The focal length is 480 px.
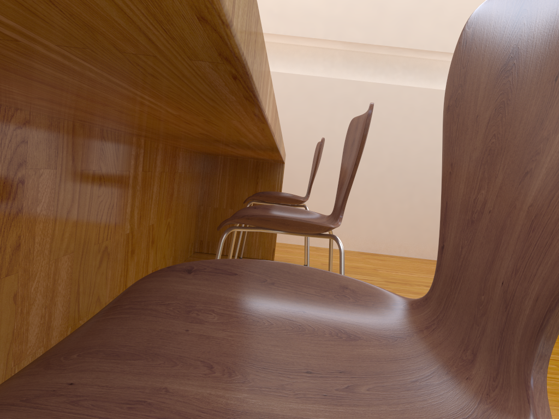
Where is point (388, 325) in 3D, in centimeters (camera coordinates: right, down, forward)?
(10, 10, 43)

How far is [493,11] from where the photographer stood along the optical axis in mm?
448

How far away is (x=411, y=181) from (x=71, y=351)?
3.32m

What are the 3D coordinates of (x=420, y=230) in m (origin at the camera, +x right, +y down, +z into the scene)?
(1.02, 0.15, 3.48)

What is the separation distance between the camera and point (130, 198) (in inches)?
59.4

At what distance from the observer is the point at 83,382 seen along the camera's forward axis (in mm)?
277

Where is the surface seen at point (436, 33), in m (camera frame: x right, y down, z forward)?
(1.10, -1.23, 3.38)

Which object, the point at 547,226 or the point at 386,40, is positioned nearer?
the point at 547,226

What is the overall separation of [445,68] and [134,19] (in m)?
3.76

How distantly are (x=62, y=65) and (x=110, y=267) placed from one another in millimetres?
1118

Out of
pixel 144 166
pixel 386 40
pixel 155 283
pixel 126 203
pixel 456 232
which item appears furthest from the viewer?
pixel 386 40

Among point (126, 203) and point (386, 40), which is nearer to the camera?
point (126, 203)

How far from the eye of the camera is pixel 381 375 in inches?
13.3

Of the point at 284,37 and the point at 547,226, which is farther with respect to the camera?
the point at 284,37

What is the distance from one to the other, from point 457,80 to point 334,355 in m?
0.31

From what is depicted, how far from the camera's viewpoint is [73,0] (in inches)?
8.0

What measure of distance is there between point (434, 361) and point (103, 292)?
1.20 m

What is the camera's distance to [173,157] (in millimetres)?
1996

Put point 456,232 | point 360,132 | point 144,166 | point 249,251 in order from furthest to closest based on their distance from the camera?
point 249,251 > point 144,166 > point 360,132 > point 456,232

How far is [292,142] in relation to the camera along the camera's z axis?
11.3ft

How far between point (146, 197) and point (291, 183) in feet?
6.20

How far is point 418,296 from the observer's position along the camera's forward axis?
2.25 m

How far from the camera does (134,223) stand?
157 cm
